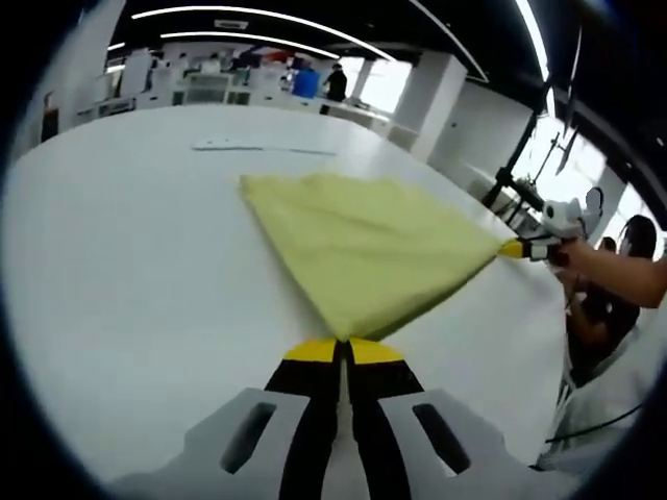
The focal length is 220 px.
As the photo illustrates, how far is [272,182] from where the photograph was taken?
23.9 centimetres

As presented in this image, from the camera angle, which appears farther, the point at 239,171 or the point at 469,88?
the point at 469,88

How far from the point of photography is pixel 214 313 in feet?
0.375

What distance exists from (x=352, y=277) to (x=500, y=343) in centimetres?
16.8

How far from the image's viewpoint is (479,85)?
3082 millimetres

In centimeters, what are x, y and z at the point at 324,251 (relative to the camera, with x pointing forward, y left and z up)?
(17.4, 1.4, -0.3)

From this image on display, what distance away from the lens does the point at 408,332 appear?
15.0 centimetres

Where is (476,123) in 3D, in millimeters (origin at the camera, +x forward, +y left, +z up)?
(3444, -2778, 2560)

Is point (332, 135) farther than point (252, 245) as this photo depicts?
Yes

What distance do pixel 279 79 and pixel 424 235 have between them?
2.247 metres

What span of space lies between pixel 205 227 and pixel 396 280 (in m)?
0.168

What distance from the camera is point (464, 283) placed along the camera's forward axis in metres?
0.221

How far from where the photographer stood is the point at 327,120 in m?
0.811

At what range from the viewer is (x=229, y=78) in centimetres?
130.9

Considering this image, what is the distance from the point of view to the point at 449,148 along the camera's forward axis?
4069 mm

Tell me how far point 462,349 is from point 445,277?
0.260 feet

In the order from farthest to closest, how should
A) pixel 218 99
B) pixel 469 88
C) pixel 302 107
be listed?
pixel 469 88
pixel 302 107
pixel 218 99

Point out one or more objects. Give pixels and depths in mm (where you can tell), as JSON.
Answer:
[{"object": "white counter", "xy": [125, 313]}, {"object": "yellow-green garment", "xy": [360, 245], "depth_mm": 196}, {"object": "thin pale strip", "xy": [224, 146], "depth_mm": 308}]
